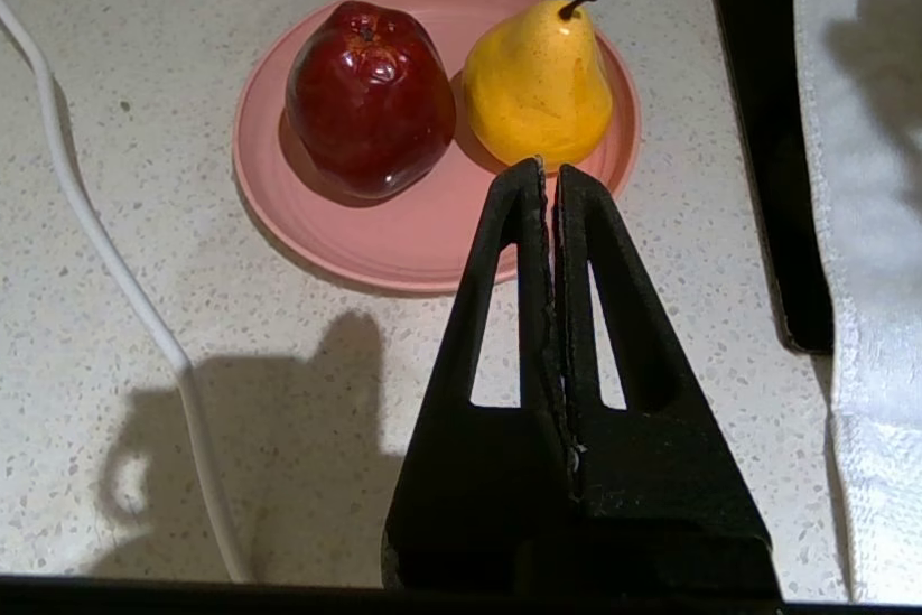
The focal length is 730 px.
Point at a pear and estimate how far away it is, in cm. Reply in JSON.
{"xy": [534, 81], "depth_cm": 32.0}
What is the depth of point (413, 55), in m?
0.307
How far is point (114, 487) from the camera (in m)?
0.296
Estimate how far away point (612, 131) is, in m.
0.383
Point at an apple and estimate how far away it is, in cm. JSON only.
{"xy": [370, 92], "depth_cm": 30.2}
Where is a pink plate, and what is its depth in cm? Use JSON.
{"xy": [394, 243], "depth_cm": 35.2}
